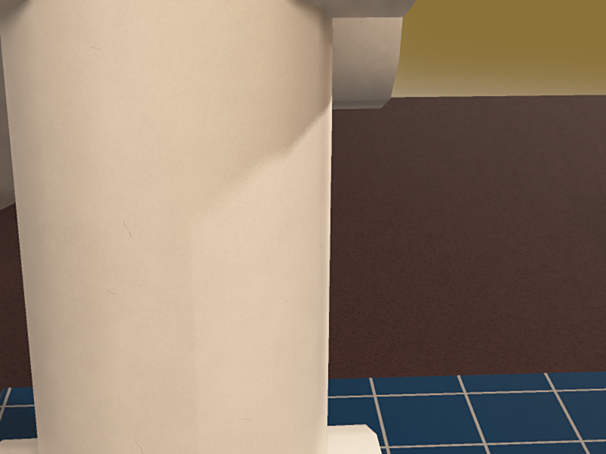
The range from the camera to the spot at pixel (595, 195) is 361.1 centimetres.
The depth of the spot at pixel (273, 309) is 25.9 centimetres.
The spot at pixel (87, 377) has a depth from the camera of 26.0 centimetres.
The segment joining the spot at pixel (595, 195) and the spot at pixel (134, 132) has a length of 351.9 centimetres.
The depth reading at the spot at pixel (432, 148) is 405.0 centimetres.
